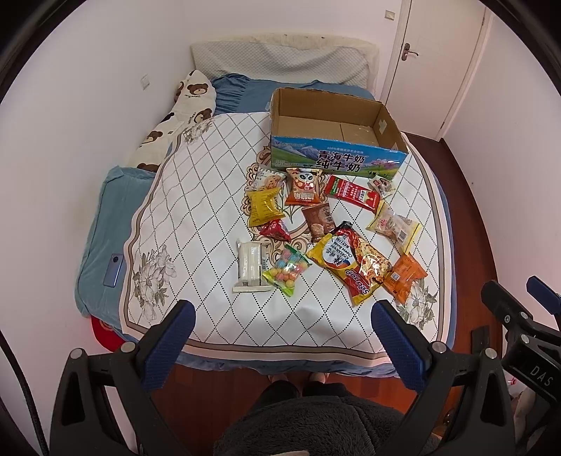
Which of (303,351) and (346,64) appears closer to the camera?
(303,351)

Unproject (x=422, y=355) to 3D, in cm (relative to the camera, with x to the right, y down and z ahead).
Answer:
(5.7, 4.8, 6.4)

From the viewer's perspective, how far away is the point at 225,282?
442mm

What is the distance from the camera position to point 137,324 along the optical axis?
16.19 inches

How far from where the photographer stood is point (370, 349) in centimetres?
40.1

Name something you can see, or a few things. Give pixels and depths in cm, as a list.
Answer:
- orange packet [405,275]: 41.0 cm
- large yellow-and-red noodle bag [351,263]: 42.7 cm
- white packet [251,265]: 43.9 cm
- open cardboard milk box [337,160]: 45.4 cm
- bear-print cushion [175,116]: 107.1 cm
- red bar wrapper [352,192]: 49.5 cm

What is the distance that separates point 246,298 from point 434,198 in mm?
569

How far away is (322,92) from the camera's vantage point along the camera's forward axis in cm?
50.2

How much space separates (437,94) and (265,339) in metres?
2.352

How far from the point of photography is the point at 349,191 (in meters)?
0.496

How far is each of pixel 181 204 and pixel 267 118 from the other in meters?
0.362

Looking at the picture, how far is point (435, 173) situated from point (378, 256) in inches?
69.45

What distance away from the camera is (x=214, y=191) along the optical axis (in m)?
0.505

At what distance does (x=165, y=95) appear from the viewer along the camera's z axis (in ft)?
3.378

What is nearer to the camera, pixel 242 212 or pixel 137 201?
pixel 242 212

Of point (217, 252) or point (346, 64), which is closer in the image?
point (217, 252)

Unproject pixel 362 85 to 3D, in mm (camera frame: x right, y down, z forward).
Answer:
(667, -1245, 1349)

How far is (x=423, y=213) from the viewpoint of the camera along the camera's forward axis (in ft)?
1.599
